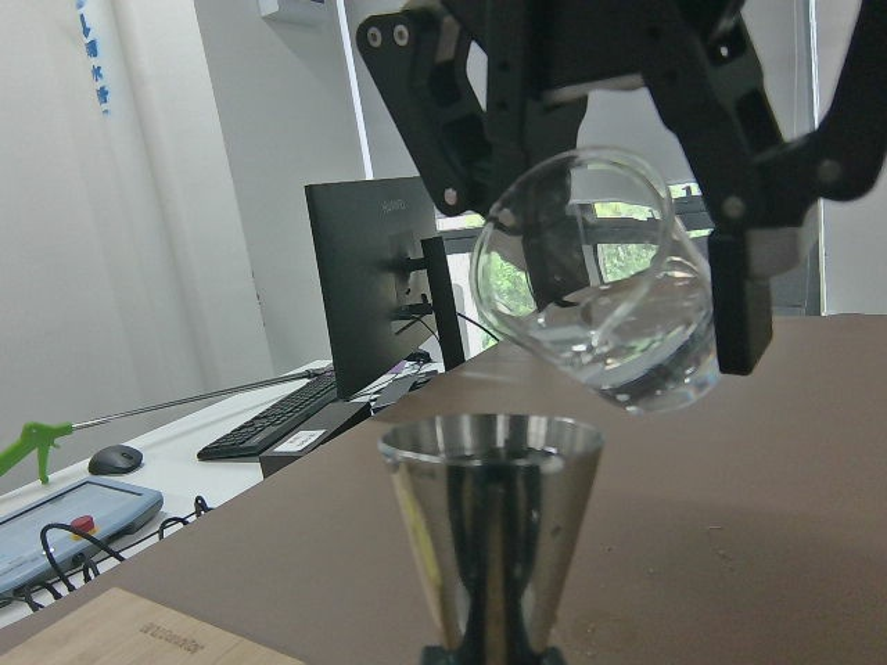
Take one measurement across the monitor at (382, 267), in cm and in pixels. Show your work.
True span ≈ 31.4 cm
Endpoints: (369, 180), (398, 362)
Apparent span = √((398 − 369)² + (362 − 180)²) = 184 px
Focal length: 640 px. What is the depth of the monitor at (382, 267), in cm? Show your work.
Distance from the camera = focal length × true span / apparent span = 640 × 31.4 / 184 = 109.2 cm
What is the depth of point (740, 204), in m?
0.140
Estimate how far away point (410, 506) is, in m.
0.115
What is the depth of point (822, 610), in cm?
42.7
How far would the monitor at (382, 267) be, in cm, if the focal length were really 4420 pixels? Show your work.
Distance from the camera = focal length × true span / apparent span = 4420 × 31.4 / 184 = 754.3 cm
